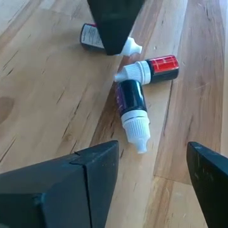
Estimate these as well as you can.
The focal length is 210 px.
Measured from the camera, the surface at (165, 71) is 149 mm away.
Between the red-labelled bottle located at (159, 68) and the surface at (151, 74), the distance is 8 mm.
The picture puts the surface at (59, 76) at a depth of 159 mm.
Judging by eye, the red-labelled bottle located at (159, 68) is 148 mm from the camera.
